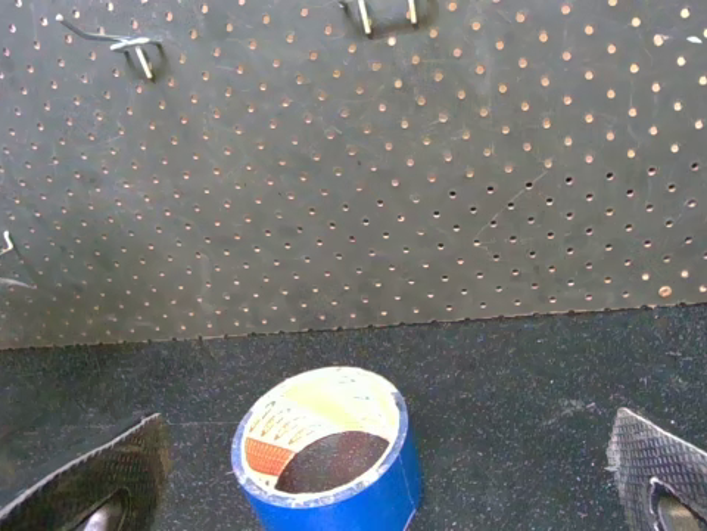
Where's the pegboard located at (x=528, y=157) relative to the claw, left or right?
Right
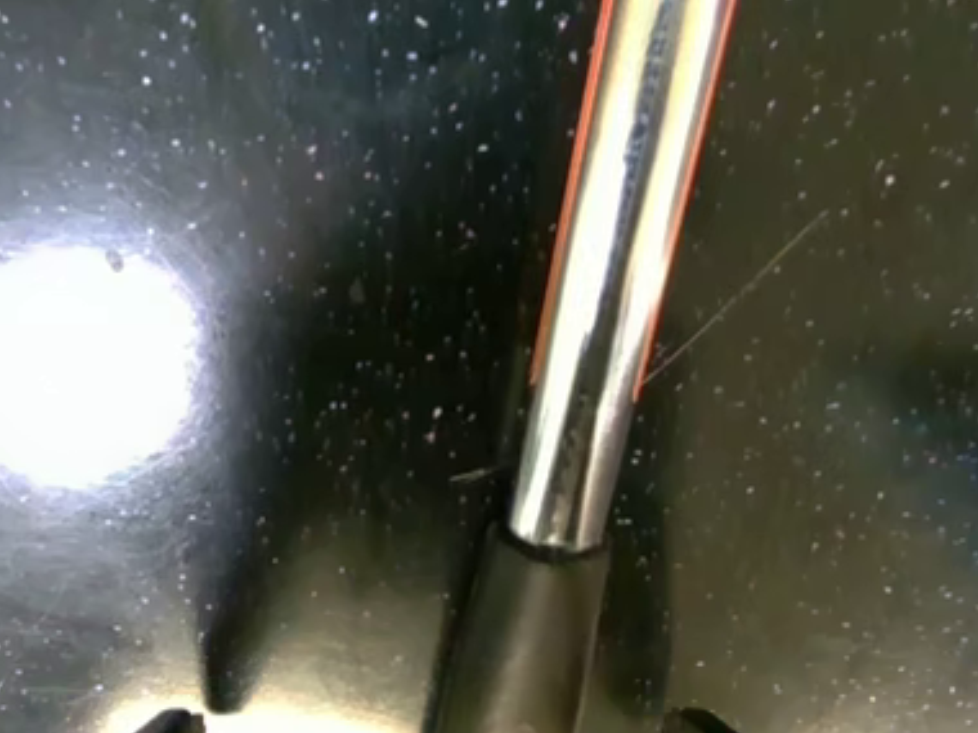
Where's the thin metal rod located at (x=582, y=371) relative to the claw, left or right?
Right
